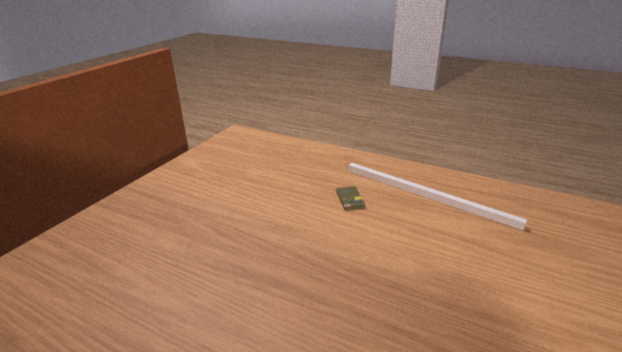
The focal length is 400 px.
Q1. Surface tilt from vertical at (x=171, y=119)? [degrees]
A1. 0°.

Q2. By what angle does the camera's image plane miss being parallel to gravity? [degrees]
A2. 30°.

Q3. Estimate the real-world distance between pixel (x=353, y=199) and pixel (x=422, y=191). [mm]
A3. 108mm.

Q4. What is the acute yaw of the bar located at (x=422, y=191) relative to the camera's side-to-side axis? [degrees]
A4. 38°.

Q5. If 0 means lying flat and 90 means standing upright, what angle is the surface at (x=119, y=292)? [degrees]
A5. 0°.

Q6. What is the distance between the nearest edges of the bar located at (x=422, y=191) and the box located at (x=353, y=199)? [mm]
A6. 45mm.

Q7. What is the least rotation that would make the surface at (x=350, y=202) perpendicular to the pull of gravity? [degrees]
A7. 2°.

